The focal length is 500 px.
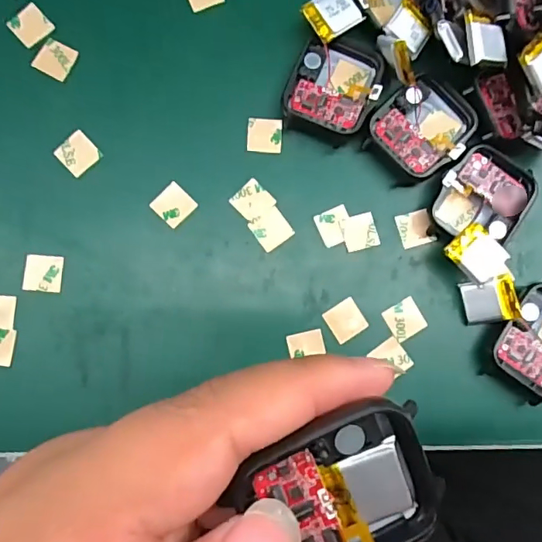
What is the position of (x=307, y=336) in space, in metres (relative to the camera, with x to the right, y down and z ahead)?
(0.016, 0.028, 0.217)

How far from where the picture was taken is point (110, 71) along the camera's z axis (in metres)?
0.224

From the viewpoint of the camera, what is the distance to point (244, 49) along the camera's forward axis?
0.751ft

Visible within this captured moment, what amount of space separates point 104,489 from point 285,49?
199mm

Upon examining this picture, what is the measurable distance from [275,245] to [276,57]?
0.283ft

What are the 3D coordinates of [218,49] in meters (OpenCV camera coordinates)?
(-0.024, -0.100, 0.228)

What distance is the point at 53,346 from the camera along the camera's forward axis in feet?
0.688

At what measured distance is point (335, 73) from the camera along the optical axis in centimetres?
22.6

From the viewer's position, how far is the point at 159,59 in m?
0.226

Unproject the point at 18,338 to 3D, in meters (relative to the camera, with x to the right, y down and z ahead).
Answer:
(-0.105, 0.028, 0.209)

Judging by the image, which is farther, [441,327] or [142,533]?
[441,327]

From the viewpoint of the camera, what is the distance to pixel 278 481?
111 mm

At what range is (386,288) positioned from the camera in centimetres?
22.1

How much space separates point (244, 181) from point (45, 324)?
0.104 meters

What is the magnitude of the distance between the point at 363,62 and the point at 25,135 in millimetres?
153

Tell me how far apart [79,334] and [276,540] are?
13.9cm

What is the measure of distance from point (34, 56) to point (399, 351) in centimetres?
20.6

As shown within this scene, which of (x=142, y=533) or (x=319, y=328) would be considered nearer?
(x=142, y=533)

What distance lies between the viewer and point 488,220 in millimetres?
222

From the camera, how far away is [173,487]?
95 mm
